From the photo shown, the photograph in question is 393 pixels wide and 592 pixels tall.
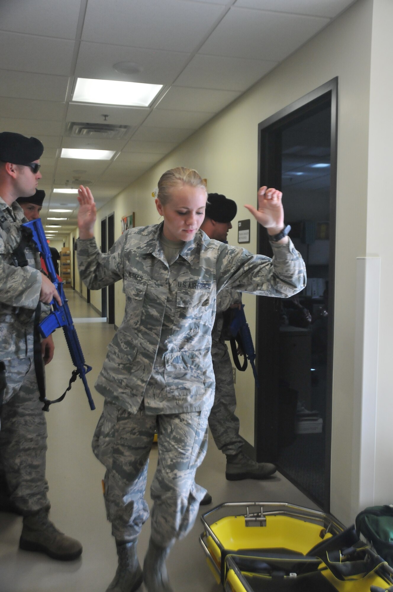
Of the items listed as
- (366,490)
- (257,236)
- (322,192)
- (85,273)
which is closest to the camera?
(85,273)

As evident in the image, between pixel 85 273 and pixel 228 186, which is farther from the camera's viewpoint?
pixel 228 186

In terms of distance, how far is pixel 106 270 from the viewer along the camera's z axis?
1950 millimetres

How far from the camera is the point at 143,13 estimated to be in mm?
2562

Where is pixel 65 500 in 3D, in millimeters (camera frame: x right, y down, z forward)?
(-739, 1153, 2793)

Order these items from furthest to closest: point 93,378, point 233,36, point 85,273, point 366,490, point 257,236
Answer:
1. point 93,378
2. point 257,236
3. point 233,36
4. point 366,490
5. point 85,273

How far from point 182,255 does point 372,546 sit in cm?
151

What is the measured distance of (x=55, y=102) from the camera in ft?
13.6

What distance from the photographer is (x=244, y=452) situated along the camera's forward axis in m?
3.66

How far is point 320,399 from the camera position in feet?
14.0

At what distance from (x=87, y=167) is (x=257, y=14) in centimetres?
485

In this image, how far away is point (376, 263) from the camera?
2316 mm

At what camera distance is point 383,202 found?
2.33 metres

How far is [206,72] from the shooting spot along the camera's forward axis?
11.1 feet

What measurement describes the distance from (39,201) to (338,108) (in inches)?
74.7

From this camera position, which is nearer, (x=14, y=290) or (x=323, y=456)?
(x=14, y=290)

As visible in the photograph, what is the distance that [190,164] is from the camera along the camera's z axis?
5.18 metres

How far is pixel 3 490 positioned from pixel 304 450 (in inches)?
85.6

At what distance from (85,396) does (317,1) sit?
395 cm

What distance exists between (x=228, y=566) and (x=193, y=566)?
395 mm

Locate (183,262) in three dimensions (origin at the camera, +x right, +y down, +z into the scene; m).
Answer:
(-0.05, -0.12, 1.84)

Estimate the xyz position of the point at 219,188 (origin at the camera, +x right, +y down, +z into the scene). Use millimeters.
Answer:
(201, -931, 4289)
